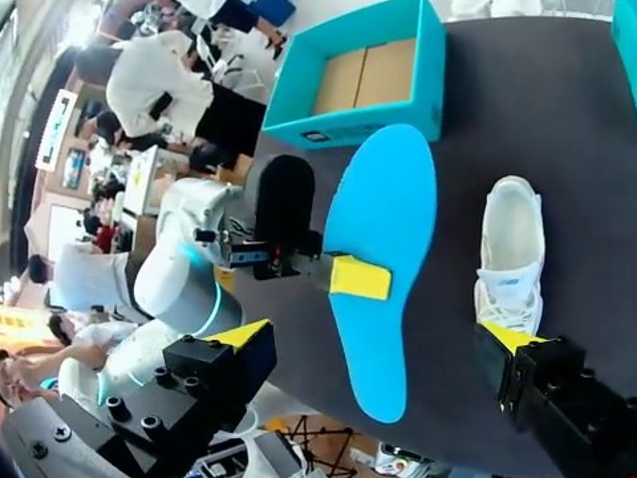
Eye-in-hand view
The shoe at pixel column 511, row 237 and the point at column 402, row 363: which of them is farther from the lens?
the shoe at pixel column 511, row 237
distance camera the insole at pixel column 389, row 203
approximately 192 millimeters
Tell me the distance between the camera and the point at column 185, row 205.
approximately 317 millimeters
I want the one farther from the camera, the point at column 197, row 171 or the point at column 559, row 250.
the point at column 197, row 171
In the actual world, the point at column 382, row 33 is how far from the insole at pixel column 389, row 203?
approximately 585 millimeters
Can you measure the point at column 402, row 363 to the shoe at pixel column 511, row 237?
approximately 254 millimeters
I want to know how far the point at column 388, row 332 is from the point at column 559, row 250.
approximately 349 millimeters
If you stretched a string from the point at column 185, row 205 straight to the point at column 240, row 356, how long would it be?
approximately 280 millimeters
